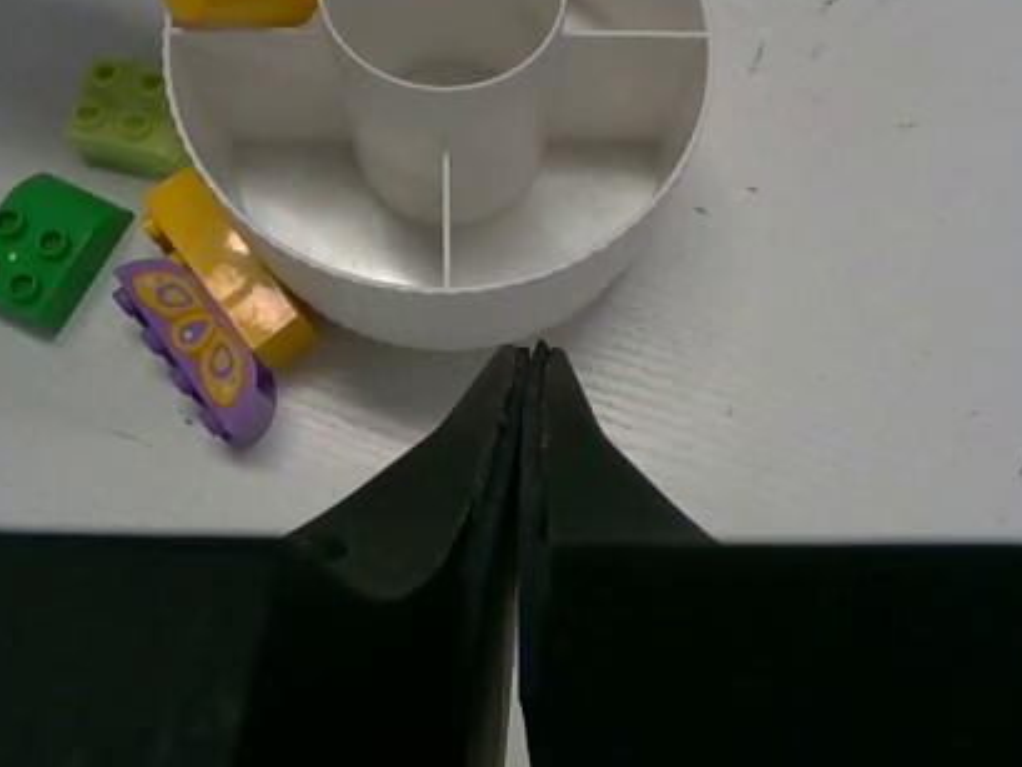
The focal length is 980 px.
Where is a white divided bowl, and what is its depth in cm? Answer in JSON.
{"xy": [276, 108], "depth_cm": 29.1}
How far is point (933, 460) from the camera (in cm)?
33.9
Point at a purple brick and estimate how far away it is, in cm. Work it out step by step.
Pixel: (191, 333)
Edge pixels: (138, 260), (261, 433)
Apparent size = √((261 − 138)² + (433 − 260)²) = 212 px
Real size ≈ 6.6 cm
Depth = focal length × real size / apparent size = 980 × 6.6 / 212 = 30.5 cm
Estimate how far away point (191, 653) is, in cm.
3.1
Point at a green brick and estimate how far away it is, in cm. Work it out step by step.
Pixel: (53, 233)
Edge pixels: (2, 311), (78, 187)
Apparent size = √((78 − 2)² + (311 − 187)²) = 145 px
Real size ≈ 4.6 cm
Depth = focal length × real size / apparent size = 980 × 4.6 / 145 = 31.1 cm
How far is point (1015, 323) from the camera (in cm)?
35.9
